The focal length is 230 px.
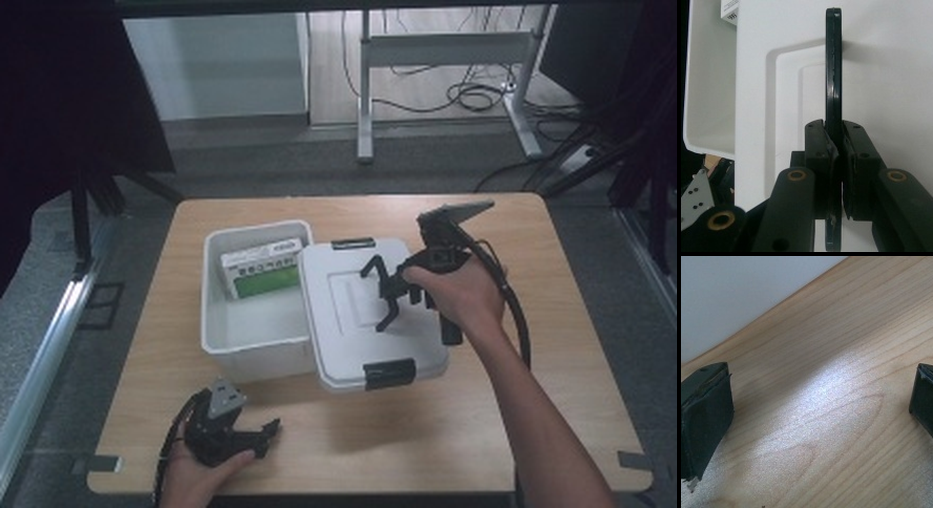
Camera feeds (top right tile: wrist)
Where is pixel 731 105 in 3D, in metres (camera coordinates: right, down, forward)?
(-0.114, -0.031, 0.349)

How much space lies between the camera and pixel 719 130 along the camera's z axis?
32.9 cm

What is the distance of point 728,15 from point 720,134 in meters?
0.16

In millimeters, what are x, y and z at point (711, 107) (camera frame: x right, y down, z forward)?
(-136, -26, 325)

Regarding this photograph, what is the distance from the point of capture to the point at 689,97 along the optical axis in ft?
1.00

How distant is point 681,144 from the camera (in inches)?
41.19

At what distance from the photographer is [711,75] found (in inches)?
12.78

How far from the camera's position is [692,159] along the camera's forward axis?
107.9cm

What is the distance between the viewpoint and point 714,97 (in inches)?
12.92

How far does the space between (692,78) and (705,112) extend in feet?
0.16

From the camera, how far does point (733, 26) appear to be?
34.3cm

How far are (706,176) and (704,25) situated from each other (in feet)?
0.67

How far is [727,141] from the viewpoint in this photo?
12.23 inches

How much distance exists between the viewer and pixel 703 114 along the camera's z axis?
0.32 m

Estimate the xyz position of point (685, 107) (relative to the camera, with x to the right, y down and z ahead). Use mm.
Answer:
(-160, -24, 304)
